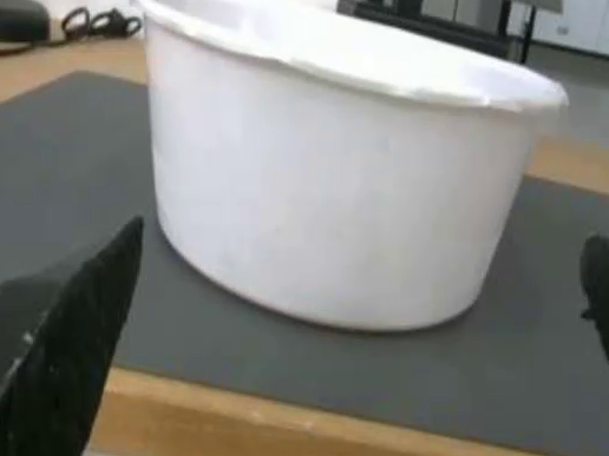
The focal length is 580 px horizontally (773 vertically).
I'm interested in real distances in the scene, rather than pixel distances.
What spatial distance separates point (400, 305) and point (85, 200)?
189 millimetres

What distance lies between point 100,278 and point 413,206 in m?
0.165

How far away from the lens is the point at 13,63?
57.5 centimetres

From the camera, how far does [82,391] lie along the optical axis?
0.102 metres

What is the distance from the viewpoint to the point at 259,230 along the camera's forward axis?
0.257 metres

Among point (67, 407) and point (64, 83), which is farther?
point (64, 83)

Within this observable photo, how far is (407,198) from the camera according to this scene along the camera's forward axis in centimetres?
24.7

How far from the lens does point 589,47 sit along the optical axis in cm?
285.0

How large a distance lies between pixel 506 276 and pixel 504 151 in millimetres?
121

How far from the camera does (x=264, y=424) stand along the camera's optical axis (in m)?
0.214

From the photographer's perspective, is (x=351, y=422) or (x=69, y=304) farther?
(x=351, y=422)

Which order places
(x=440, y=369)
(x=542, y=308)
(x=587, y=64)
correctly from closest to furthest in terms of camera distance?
(x=440, y=369)
(x=542, y=308)
(x=587, y=64)

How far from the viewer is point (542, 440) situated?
23.2 centimetres

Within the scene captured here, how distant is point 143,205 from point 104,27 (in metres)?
0.501

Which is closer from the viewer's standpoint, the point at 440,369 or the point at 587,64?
the point at 440,369

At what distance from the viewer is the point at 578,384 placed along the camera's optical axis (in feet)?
0.889

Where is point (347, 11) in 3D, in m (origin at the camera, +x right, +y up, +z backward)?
(0.052, 0.196, -0.696)

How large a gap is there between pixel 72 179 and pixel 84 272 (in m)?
0.277

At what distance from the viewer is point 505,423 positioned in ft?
0.777

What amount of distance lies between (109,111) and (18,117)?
0.077 metres

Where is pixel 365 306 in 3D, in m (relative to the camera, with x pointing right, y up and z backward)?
(0.029, -0.028, -0.269)

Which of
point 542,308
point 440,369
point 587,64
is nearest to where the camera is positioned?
point 440,369

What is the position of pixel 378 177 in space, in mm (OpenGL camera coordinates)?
(31, 16, -240)
